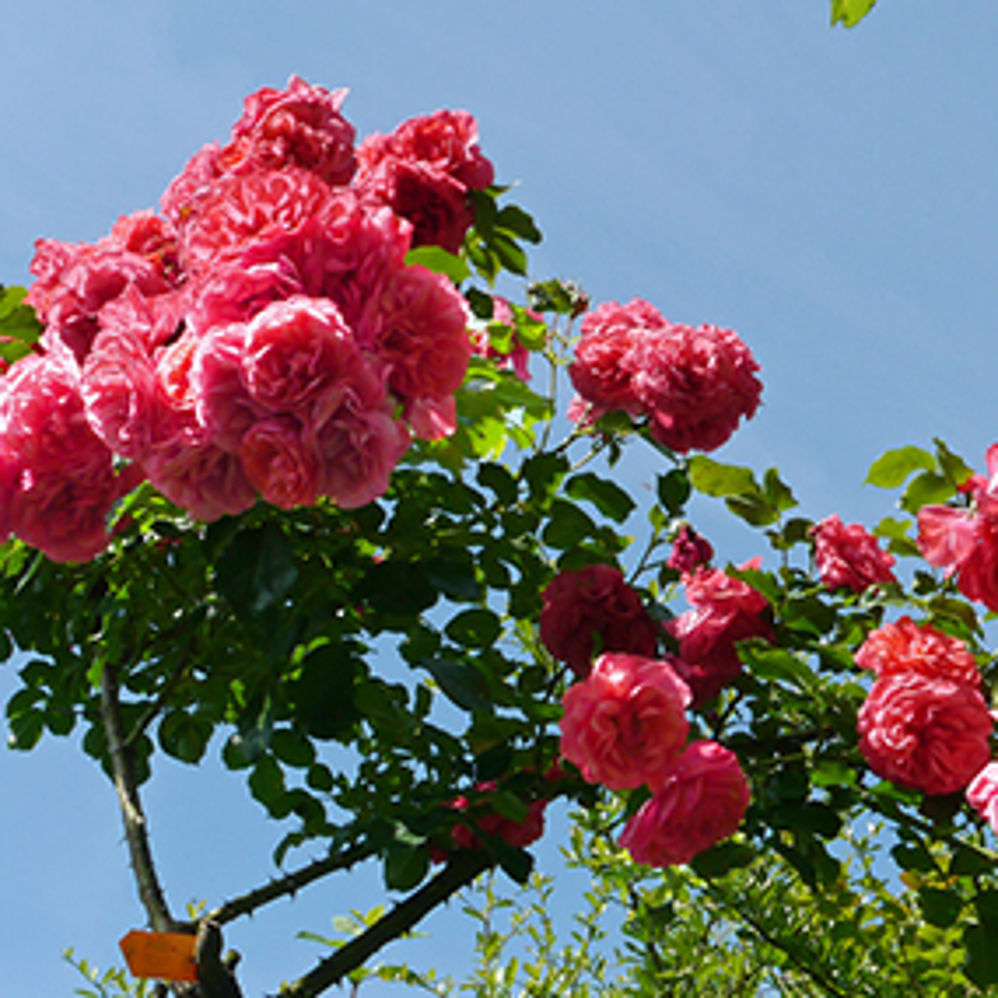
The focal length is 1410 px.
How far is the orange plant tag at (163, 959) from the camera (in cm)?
219.9
